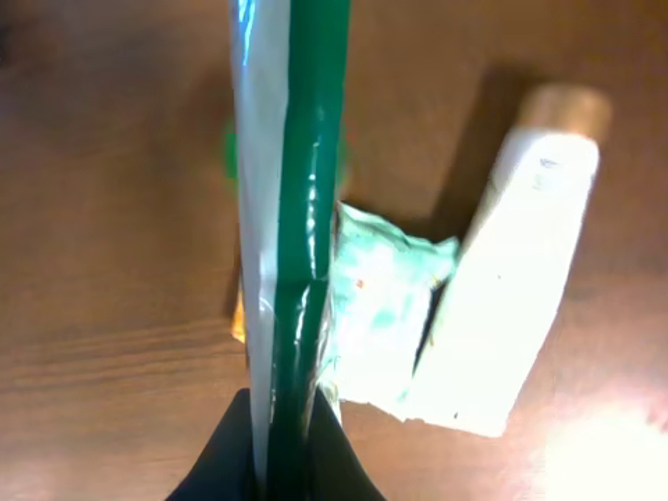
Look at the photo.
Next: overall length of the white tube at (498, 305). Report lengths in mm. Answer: 214 mm.
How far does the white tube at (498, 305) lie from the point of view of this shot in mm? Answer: 249 mm.
